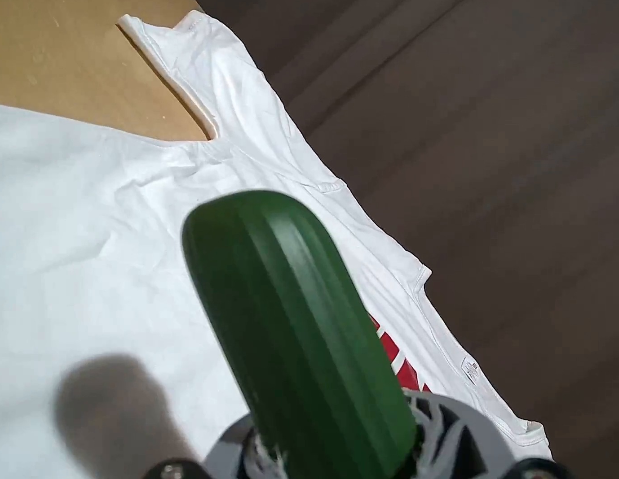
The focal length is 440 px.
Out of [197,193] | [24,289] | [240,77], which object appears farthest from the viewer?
[240,77]

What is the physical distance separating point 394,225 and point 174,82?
0.831 m

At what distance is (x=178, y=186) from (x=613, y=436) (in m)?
1.175

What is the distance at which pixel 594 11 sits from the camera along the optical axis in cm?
85.1

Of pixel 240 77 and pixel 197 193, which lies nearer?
pixel 197 193

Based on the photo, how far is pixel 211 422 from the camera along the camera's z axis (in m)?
0.135

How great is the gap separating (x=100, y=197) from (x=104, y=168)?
0.017 m

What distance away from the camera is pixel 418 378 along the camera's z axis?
0.288 metres

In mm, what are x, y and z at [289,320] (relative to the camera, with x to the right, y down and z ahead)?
(-4, 15, 84)

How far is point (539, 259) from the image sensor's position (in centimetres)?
95.3

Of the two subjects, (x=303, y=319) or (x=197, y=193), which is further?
(x=197, y=193)

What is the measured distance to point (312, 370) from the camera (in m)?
0.084

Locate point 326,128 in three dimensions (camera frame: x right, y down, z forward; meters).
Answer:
(0.038, -0.274, 1.080)

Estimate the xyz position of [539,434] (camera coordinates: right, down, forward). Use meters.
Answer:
(0.234, 0.201, 0.402)

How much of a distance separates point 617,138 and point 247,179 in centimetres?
94.9

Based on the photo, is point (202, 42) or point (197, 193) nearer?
point (197, 193)

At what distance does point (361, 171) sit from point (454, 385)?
791mm

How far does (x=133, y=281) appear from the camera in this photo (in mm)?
150

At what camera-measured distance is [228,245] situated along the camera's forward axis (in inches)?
3.39

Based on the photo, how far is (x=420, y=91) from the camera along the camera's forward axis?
3.277 feet

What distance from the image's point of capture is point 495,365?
3.320 feet

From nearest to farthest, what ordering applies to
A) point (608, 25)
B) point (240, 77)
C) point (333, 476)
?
point (333, 476), point (240, 77), point (608, 25)

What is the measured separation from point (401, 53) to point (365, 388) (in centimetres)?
104.9
